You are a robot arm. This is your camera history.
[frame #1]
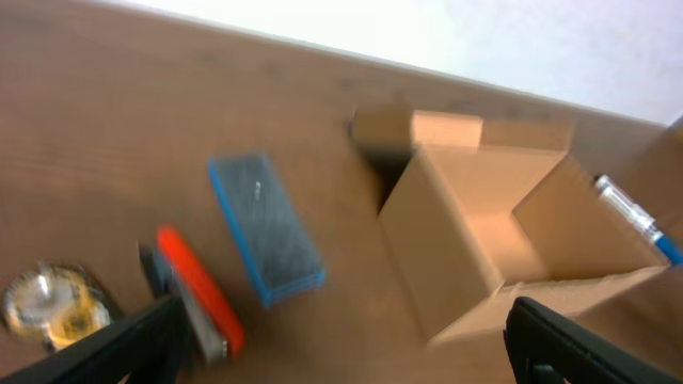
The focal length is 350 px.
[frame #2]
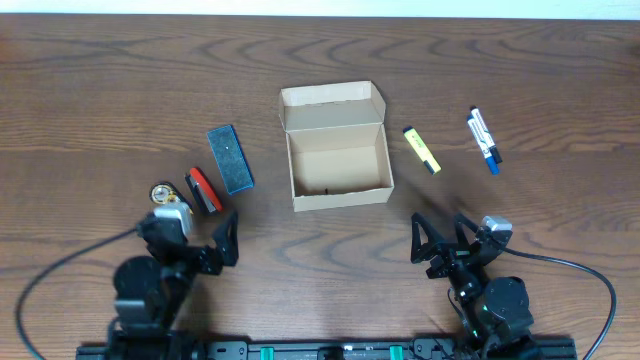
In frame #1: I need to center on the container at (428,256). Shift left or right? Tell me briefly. The answer is right.
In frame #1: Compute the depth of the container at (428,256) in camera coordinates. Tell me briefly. Looks like 28.7 cm.
